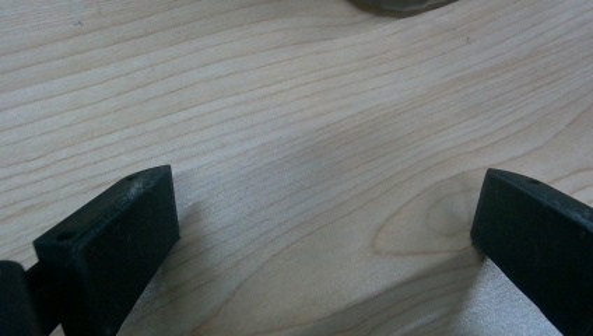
**Distance from camera to the spot at (515, 126) minus distance to the spot at (167, 263): what is it, in m?**
0.021 meters.

**How far does the spot at (529, 205) lie from the point of view of this shot, in m?**
0.068 meters.

**Let me know the depth of the spot at (266, 259). I need it in m.**
0.095 meters.

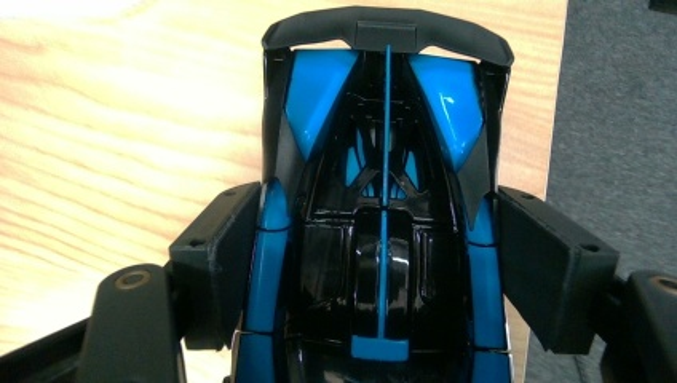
**Distance from camera to the spot at (633, 214) minus distance to the spot at (243, 213): what is it, in m?**
0.672 meters.

**How far does the spot at (483, 48) lie from the point of view of this shot, in m?**
0.091 meters.

**Let me know the depth of the spot at (261, 146). I need it in m.**
0.143 meters.

